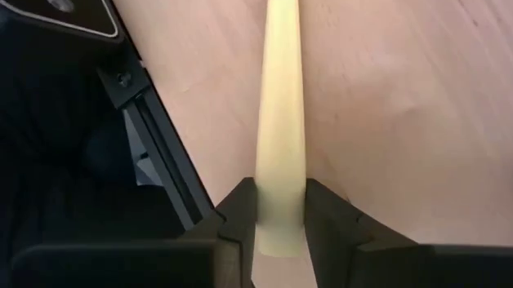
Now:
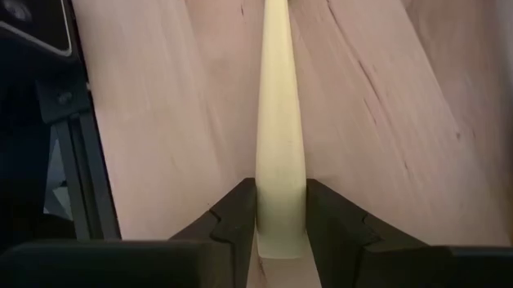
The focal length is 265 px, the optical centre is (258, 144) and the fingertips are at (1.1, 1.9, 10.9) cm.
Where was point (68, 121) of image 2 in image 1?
[135, 103]
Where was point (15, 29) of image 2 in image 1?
[63, 23]
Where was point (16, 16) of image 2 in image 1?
[61, 9]
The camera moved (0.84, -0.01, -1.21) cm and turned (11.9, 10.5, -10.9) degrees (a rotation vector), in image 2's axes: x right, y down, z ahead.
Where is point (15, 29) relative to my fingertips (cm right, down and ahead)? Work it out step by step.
Match in image 1: (63, 23)
Lens distortion: small
Without the rotation = (63, 23) rotated by (-11.9, -10.5, 10.9) degrees = (24, 31)
Shift in x = 24 − 15 = 9 px, too small to triangulate
Depth ≈ 9.9 cm
Right of the camera = (x − centre x) × depth / focal length = (15 − 258) × 9.9 / 265 = -9.1 cm
Down from the camera = (y − centre y) × depth / focal length = (29 − 144) × 9.9 / 265 = -4.3 cm
Offset = (right, down, depth) − fingertips = (-9.1, -4.3, 9.9) − (1.1, 1.9, 10.9) = (-10.2, -6.2, -1.0) cm
Would closing now pinch that exact spot? no
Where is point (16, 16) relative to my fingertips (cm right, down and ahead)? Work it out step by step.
Match in image 1: (61, 9)
Lens distortion: too large to triangulate
Depth ≈ 10.2 cm
Right of the camera = (x − centre x) × depth / focal length = (16 − 258) × 10.2 / 265 = -9.3 cm
Down from the camera = (y − centre y) × depth / focal length = (16 − 144) × 10.2 / 265 = -4.9 cm
Offset = (right, down, depth) − fingertips = (-9.3, -4.9, 10.2) − (1.1, 1.9, 10.9) = (-10.4, -6.8, -0.7) cm
Would closing now pinch that exact spot? no
